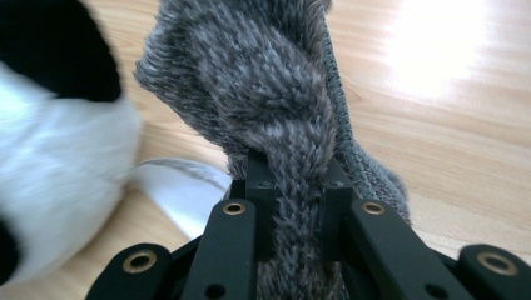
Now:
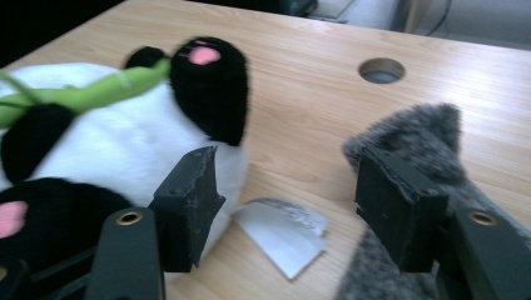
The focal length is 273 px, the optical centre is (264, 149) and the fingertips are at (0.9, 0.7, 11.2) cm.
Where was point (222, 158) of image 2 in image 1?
[82, 117]
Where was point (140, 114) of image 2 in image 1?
out of view
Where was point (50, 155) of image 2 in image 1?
out of view
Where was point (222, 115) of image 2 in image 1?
[61, 63]
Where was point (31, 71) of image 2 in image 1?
out of view
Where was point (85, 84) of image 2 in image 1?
out of view
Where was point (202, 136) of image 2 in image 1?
[43, 95]
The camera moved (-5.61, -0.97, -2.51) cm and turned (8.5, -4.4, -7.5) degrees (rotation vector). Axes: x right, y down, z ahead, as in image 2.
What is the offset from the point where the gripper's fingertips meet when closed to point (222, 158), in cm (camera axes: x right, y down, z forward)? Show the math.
In image 1: (82, 117)
Lens distortion: small
With the camera's turn undone = (82, 117) rotated by (-8.5, 4.4, 7.5) degrees = (116, 137)
Parallax in x = 116 - 222 = -106 px
Pixels from centre = 116 - 264 = -148 px
Depth = (focal length × move right - pixels from centre × move ahead) / parallax = (273 × (-5.61) - (-148) × (-2.51)) / (-106) = (-1531.53 - 371.48) / (-106) = -1903.01 / (-106) = 18.0 cm
Right of the camera = (x - centre x) × depth / focal length = (222 - 264) × 18.0 / 273 = -2.8 cm
Down from the camera = (y - centre y) × depth / focal length = (158 - 149) × 18.0 / 273 = 0.6 cm
Offset = (right, down, depth) - fingertips = (-2.8, 0.6, 18.0) - (0.9, 0.7, 11.2) = (-3.7, -0.1, 6.8) cm
Would closing now pinch that exact spot? no
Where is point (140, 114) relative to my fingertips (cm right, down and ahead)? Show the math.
In image 1: out of view, so can't triangulate
Depth by eye ≈ 15.7 cm
Right of the camera = (x - centre x) × depth / focal length = (140 - 264) × 15.7 / 273 = -7.1 cm
Down from the camera = (y - centre y) × depth / focal length = (114 - 149) × 15.7 / 273 = -2.0 cm
Offset = (right, down, depth) - fingertips = (-7.1, -2.0, 15.7) - (0.9, 0.7, 11.2) = (-8.0, -2.7, 4.5) cm
Would closing now pinch that exact spot? no
